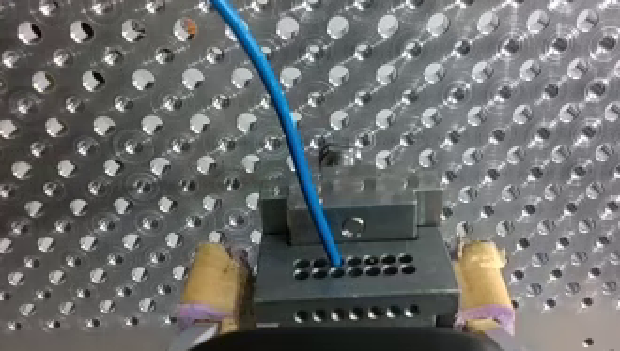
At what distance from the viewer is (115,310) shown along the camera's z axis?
30.1cm

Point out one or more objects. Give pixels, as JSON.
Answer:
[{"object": "grey holder block", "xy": [382, 214]}, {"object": "blue cable", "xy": [271, 89]}]

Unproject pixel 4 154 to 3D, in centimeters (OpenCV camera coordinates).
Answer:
(-13.5, -0.9, 26.0)

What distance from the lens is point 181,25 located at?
235 mm

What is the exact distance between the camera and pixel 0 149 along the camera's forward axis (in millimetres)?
259

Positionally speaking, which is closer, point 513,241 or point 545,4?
point 545,4

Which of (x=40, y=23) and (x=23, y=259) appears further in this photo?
(x=23, y=259)

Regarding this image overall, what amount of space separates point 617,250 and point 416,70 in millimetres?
146

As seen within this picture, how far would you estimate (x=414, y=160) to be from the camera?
26.3 cm

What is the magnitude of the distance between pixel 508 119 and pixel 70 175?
201mm

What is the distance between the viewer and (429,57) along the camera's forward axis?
0.24 meters

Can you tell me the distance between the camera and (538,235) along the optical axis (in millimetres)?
280

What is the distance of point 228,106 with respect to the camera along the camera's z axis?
0.823 ft

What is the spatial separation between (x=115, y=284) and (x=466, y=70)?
0.660 ft

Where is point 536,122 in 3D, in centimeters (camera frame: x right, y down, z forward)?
(10.3, -2.4, 25.2)

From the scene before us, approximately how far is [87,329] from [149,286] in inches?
1.80

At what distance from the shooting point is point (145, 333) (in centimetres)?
30.8
